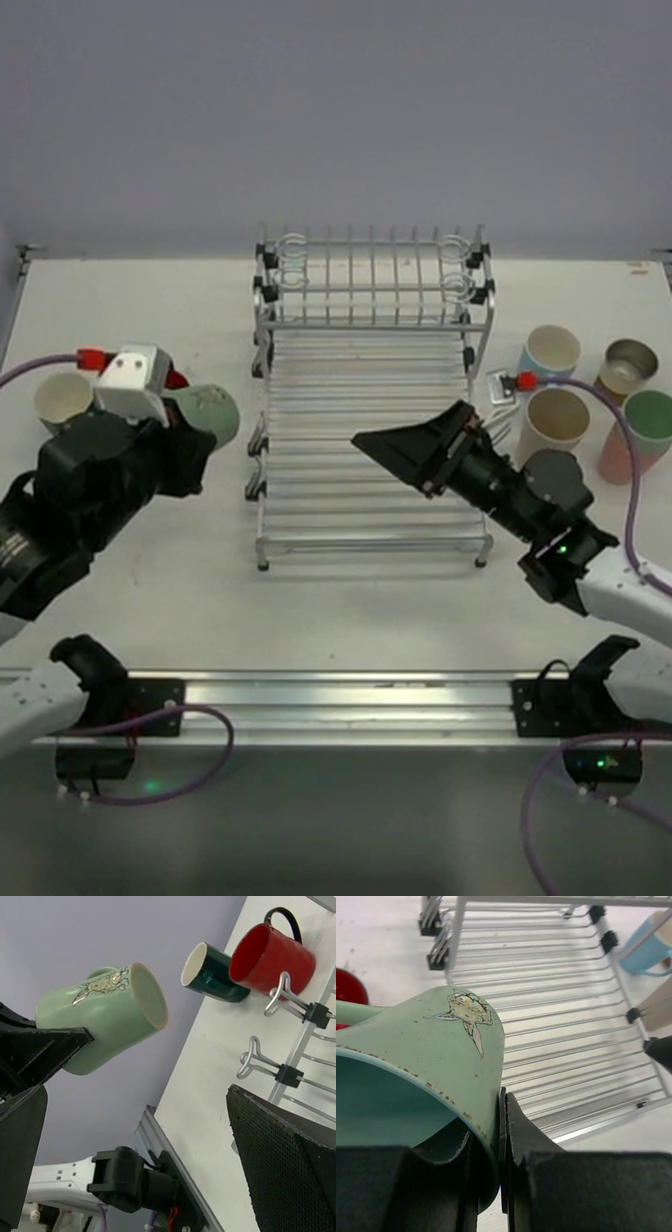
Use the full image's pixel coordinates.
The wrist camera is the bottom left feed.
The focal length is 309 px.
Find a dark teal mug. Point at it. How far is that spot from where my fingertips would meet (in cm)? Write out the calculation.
Where the fingertips would meet: at (134, 1086), depth ≈ 14.9 cm
Dark teal mug: at (214, 974), depth ≈ 51.7 cm
Forward = object depth − fingertip depth = 51.7 − 14.9 = 36.8 cm
Right of the fingertips ≈ 13.0 cm
Down from the fingertips ≈ -14.3 cm
Distance = √(forward² + right² + down²) = √(36.8² + 13.0² + (-14.3)²) = 41.6 cm
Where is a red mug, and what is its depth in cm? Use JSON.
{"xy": [270, 950], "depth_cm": 39.6}
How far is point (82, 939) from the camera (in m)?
0.70
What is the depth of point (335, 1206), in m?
0.07
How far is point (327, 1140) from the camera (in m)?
0.08
